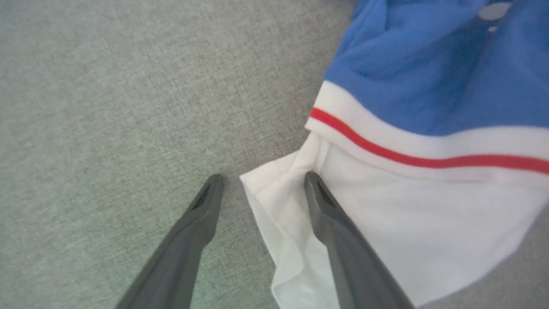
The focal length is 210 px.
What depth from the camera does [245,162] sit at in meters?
0.098

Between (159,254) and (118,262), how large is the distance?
2.23 inches

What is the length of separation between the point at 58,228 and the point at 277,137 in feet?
0.366

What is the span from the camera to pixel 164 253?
0.197ft

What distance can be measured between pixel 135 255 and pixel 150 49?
0.097 metres

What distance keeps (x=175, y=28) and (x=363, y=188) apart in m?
0.118

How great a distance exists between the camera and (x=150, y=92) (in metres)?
0.098

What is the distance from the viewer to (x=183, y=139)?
0.319 ft

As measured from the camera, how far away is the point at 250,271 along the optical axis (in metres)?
0.097

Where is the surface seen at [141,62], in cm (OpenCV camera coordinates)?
(-6.4, -4.1, 10.0)

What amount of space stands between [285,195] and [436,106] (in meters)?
0.082

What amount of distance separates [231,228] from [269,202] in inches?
0.86

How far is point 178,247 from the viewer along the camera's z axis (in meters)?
0.063

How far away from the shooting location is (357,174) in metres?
0.099

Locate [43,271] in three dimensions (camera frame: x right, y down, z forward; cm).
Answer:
(-11.1, 5.9, 9.4)

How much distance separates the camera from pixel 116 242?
0.095 m

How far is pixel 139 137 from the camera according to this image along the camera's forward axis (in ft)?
0.318

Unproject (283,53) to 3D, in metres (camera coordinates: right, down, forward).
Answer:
(0.005, -0.046, 0.101)
